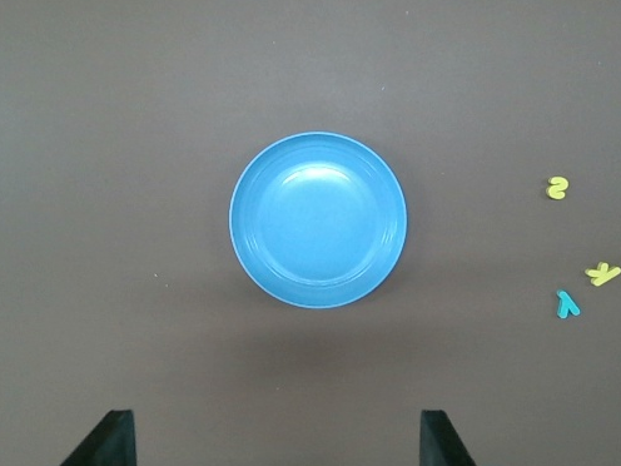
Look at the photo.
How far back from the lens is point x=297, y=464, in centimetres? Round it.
61 centimetres
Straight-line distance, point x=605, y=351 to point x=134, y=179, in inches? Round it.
23 inches
